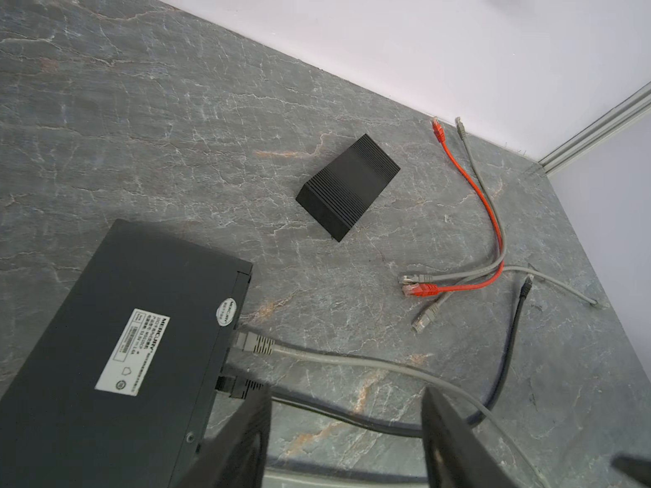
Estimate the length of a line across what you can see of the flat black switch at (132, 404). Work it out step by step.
Real size ≈ 10.7 cm
Edge pixels: (36, 343), (196, 445)
Size in the image = √((196 - 36)² + (445 - 343)²) = 190 px
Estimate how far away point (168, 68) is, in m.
0.31
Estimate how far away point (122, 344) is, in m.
0.18
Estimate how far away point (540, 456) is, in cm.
31.7
